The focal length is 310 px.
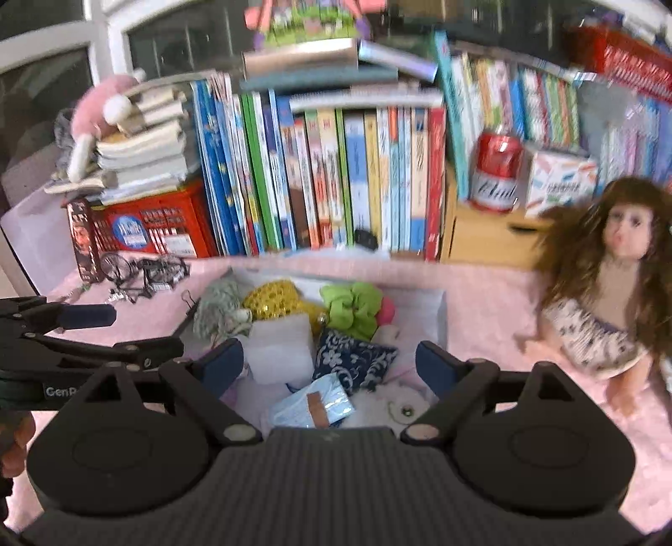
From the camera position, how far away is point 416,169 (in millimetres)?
415

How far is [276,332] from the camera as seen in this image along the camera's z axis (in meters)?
0.296

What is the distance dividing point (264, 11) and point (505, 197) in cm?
44.5

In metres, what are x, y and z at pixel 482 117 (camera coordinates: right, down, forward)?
(0.211, -0.213, 0.369)

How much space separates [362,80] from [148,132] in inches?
12.46

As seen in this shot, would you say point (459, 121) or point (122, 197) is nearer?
point (459, 121)

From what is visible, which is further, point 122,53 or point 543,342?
point 122,53

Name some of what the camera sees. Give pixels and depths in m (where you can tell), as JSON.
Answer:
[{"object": "foam block", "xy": [279, 347], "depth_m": 0.280}, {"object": "white plush", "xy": [399, 405], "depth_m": 0.233}, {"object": "light blue packet", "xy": [311, 405], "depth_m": 0.244}, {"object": "doll", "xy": [609, 294]}]

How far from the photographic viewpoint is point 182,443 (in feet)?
0.159

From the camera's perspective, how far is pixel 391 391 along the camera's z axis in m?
0.246

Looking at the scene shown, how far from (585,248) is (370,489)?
37.3 centimetres

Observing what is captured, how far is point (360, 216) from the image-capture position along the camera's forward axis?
0.490 metres

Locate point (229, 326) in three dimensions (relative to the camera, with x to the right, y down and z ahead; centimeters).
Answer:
(-11.3, 6.4, 32.5)

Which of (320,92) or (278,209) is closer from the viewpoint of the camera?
(320,92)

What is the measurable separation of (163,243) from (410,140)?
0.444 m

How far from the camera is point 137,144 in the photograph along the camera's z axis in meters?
0.385

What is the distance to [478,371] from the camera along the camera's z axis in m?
0.083

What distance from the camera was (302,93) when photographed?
1.229 ft
